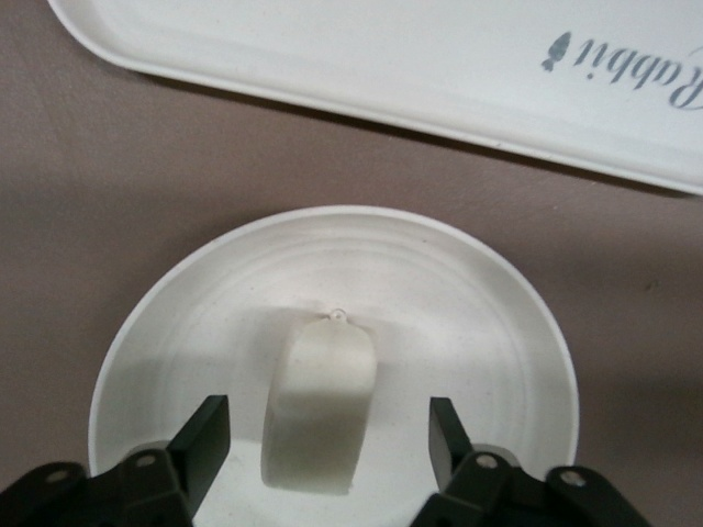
Is the plate at (459, 328) inside 150 mm of the manipulator's finger tips? Answer yes or no.

Yes.

